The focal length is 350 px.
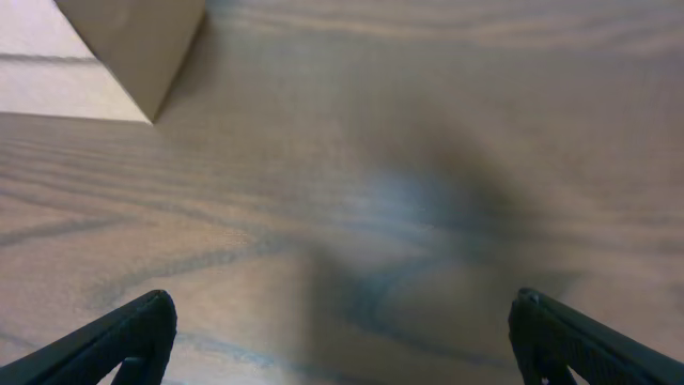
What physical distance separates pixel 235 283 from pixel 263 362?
0.143 ft

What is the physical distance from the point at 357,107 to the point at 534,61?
14.2 cm

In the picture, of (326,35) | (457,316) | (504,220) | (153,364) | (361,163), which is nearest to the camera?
(153,364)

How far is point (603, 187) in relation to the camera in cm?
21.0

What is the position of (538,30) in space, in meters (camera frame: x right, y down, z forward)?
(0.161, -0.130, 0.278)

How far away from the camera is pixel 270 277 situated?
0.631 feet

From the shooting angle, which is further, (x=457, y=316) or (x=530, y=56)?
(x=530, y=56)

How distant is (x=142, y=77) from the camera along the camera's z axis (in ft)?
0.754

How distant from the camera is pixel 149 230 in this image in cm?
20.8

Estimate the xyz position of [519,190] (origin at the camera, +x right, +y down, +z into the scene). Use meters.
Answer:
(0.111, 0.000, 0.211)

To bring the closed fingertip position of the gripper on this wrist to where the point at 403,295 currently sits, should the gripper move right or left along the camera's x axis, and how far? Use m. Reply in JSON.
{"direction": "right", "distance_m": 0.035}

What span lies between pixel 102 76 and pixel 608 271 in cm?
30.7

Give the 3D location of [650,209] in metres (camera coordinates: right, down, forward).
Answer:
(0.184, 0.011, 0.202)

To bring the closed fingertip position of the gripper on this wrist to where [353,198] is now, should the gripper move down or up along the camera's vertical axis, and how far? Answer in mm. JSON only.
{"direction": "up", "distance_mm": 30}

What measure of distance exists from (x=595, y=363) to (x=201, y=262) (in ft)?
0.605

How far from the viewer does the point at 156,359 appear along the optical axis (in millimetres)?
89

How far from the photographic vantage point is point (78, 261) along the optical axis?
0.655ft

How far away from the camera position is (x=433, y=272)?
190 mm

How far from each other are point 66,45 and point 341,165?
0.536 feet

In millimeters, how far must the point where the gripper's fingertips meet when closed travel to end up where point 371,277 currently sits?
98

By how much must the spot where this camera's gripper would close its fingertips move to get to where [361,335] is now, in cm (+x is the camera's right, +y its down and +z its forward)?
(1.2, 3.9, 8.2)

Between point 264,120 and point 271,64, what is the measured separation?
0.182ft

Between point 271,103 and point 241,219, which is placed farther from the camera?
point 271,103

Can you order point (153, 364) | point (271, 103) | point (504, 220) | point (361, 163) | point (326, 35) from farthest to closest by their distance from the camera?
point (326, 35) → point (271, 103) → point (361, 163) → point (504, 220) → point (153, 364)

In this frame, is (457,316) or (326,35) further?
(326,35)

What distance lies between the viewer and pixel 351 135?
0.772ft

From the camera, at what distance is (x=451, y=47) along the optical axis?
0.892ft
